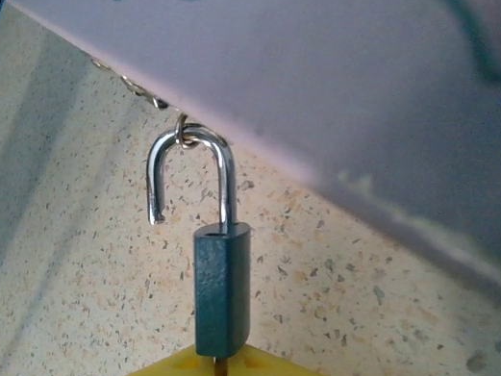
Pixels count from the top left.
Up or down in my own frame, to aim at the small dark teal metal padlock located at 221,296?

In the camera picture, the jaws need to travel toward the small dark teal metal padlock located at 221,296 by going up.

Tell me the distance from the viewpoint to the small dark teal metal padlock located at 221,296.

The scene depth at the small dark teal metal padlock located at 221,296 is 3.0 inches.

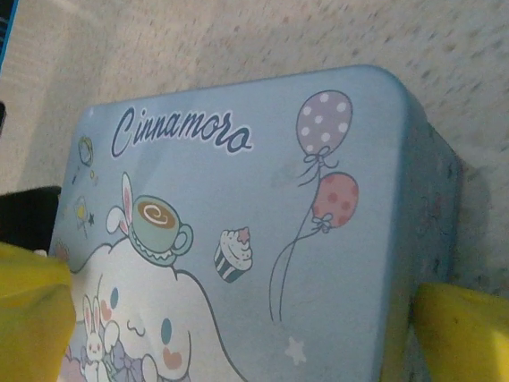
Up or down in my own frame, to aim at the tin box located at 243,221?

In the camera picture, the jaws need to travel toward the tin box located at 243,221 by going up.

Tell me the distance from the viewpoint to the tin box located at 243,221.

The scene depth at the tin box located at 243,221 is 3.9 inches.

